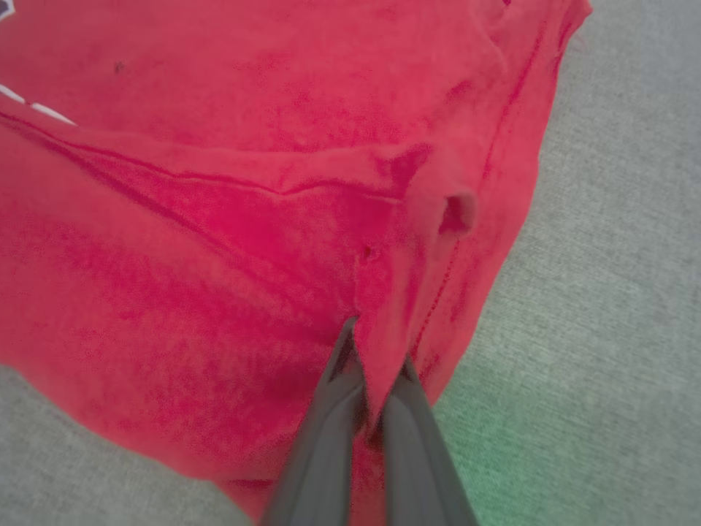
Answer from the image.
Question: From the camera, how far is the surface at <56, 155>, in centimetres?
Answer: 12.1 cm.

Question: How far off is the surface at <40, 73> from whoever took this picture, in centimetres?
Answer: 13.0 cm.

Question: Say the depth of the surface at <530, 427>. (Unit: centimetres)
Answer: 11.1 cm.

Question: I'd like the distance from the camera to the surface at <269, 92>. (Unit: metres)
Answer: 0.130 m.

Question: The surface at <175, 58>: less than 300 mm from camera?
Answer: Yes.

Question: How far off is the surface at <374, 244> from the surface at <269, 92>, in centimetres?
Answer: 7.0 cm.

